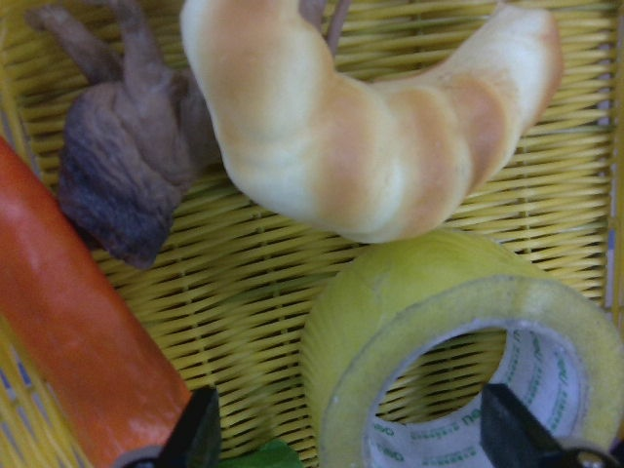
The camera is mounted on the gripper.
Question: For the tape at 408,296, what's the left/right correction for the gripper, in millimeters?
Answer: 18 mm right.

Question: In the picture from the camera on the wrist, what's the up/down difference between the tape at 408,296 and the gripper's direction line?
1: 40 mm down
2: 40 mm up
Answer: 2

